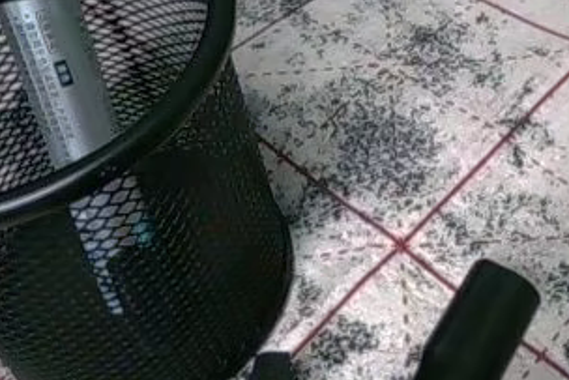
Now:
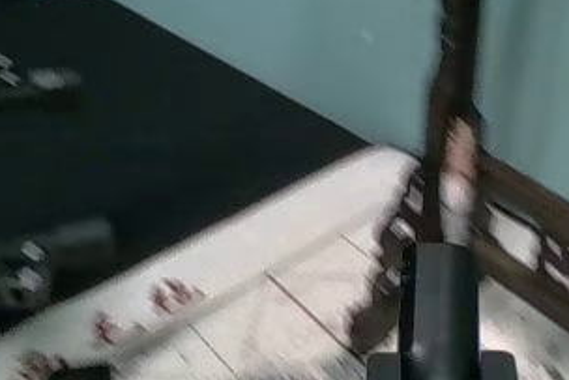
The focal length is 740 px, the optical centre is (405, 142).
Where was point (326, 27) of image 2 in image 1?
out of view
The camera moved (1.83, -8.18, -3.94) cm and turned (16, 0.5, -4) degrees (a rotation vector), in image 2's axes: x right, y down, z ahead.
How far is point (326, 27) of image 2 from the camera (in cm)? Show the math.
Match in image 1: out of view, so can't triangulate
Depth by eye ≈ 71.1 cm
